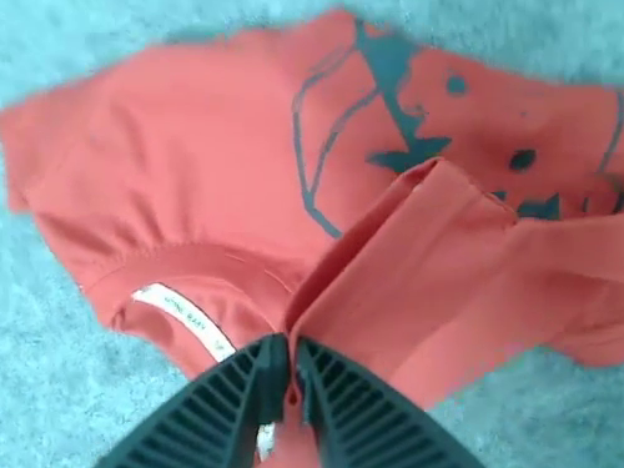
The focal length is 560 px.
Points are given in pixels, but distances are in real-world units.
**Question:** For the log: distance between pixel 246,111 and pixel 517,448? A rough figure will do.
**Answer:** approximately 19 cm

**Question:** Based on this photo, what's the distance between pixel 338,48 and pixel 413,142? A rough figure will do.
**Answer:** approximately 6 cm

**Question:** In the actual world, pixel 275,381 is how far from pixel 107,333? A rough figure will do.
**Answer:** approximately 18 cm

